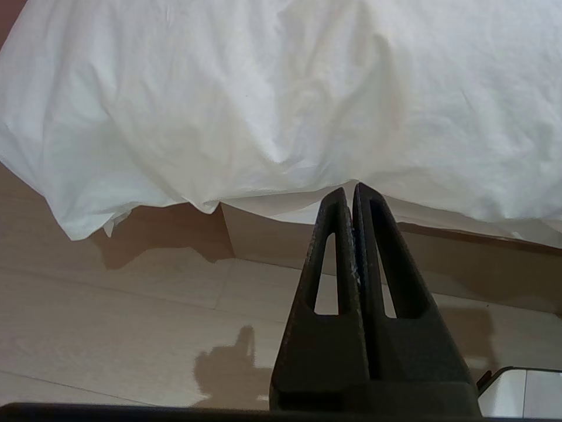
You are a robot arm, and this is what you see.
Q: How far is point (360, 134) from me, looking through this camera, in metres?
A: 0.385
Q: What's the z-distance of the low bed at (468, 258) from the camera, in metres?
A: 0.666
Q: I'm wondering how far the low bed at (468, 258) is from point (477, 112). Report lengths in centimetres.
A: 40.1
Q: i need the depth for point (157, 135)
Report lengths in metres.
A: 0.440
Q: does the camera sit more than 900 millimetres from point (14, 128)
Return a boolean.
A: false
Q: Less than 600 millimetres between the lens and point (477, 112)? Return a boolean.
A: true
